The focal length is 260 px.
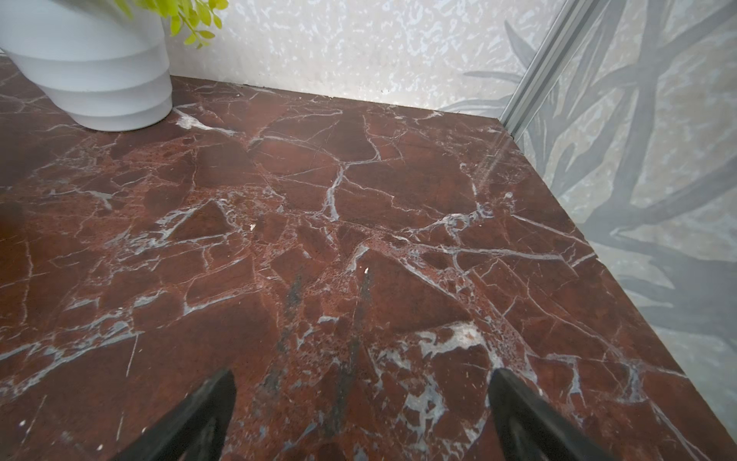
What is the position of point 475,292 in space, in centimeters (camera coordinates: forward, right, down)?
(21.7, 9.7, 4.7)

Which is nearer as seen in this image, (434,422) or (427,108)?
(434,422)

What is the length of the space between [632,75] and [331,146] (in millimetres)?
356

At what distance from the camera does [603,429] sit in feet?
0.554

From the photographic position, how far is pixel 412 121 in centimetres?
37.7

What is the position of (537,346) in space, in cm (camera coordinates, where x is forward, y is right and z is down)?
(19.7, 13.5, 8.1)

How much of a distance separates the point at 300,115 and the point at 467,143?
231mm

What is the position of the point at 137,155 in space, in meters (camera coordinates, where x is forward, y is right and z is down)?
(0.251, -0.214, -0.069)

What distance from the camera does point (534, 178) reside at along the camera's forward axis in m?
0.338

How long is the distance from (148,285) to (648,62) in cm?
51.8

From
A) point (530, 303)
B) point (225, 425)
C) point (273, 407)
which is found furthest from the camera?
point (530, 303)

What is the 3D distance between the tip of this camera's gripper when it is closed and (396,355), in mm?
89

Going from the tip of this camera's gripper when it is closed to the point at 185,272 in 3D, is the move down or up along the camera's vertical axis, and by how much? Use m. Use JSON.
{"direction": "up", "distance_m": 0.023}

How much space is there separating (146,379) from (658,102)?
500mm

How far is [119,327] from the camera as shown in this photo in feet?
0.525

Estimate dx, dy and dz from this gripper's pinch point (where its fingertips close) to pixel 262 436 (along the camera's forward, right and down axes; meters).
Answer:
(0.045, -0.053, 0.052)

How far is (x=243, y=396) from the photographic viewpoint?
149 millimetres

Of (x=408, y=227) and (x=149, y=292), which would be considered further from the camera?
(x=408, y=227)

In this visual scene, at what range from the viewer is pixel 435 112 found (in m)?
0.404

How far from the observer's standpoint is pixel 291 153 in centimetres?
29.0

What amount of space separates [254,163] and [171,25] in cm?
11.3

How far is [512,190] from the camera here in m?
0.315

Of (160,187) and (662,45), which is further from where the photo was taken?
(662,45)

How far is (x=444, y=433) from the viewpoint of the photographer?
0.154 meters

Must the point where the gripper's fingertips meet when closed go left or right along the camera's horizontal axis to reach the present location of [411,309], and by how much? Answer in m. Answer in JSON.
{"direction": "right", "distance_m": 0.039}

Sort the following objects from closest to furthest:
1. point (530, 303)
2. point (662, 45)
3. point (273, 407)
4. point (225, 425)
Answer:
point (225, 425)
point (273, 407)
point (530, 303)
point (662, 45)

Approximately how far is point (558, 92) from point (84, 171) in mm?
581
